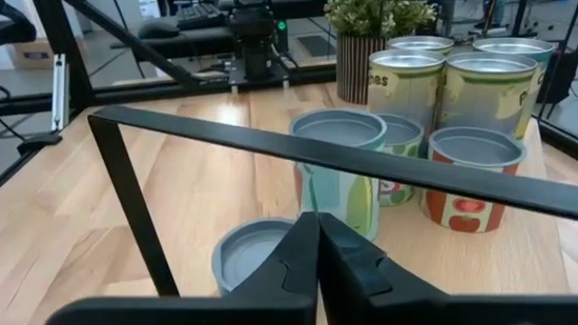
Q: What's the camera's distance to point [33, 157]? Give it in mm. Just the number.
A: 510
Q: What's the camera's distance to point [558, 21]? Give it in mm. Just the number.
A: 4269
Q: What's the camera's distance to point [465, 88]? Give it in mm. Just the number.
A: 278
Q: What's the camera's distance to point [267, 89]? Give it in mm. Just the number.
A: 707
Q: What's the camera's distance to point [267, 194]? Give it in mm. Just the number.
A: 384
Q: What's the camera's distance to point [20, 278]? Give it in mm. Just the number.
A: 295
